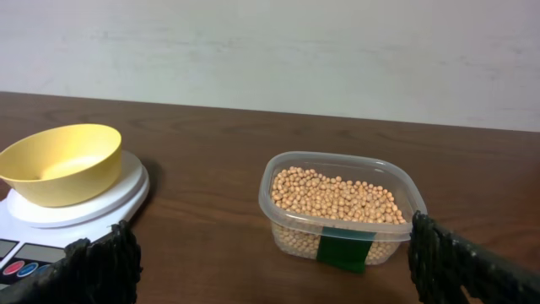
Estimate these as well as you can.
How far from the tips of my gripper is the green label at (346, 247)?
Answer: approximately 18.7 centimetres
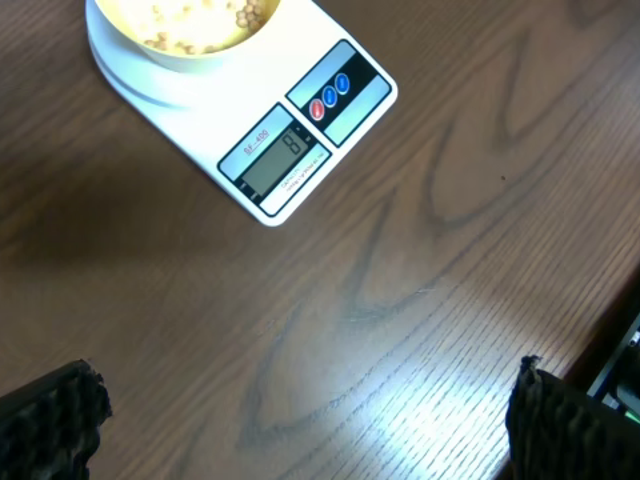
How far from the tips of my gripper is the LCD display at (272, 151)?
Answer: approximately 24.2 centimetres
